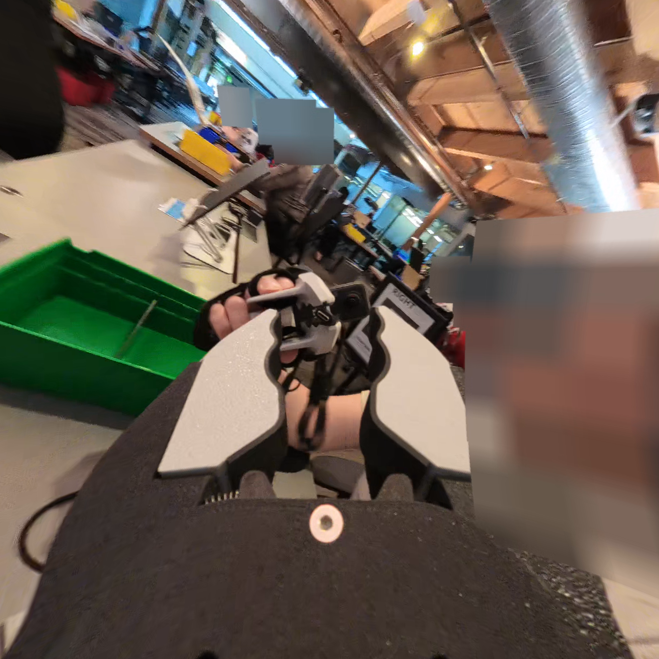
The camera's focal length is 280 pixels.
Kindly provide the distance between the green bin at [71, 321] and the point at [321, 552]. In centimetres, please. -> 56.2 centimetres
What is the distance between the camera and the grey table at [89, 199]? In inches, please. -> 30.5 inches
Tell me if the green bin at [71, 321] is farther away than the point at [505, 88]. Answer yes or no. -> No
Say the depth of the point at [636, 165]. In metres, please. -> 2.838 metres
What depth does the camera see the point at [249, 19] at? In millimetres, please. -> 4224 millimetres
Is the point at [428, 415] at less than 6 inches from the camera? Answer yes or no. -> Yes
